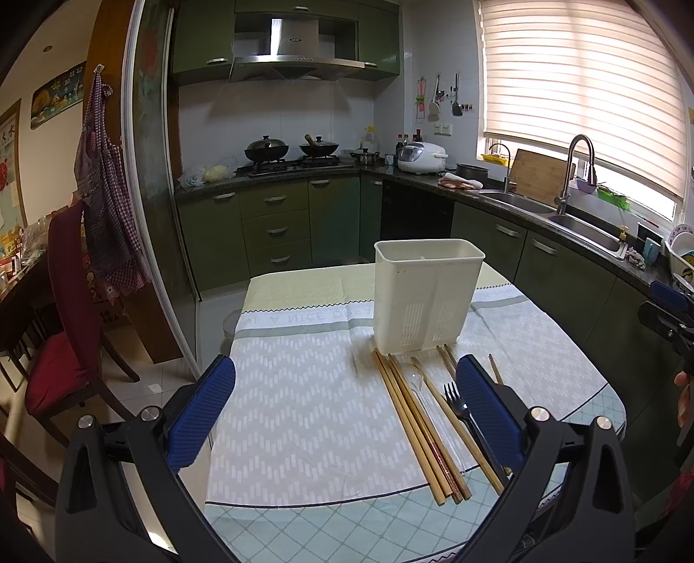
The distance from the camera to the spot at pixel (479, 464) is 220 millimetres.
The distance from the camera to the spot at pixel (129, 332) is 1395 millimetres.
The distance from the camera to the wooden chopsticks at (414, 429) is 273 millimetres.
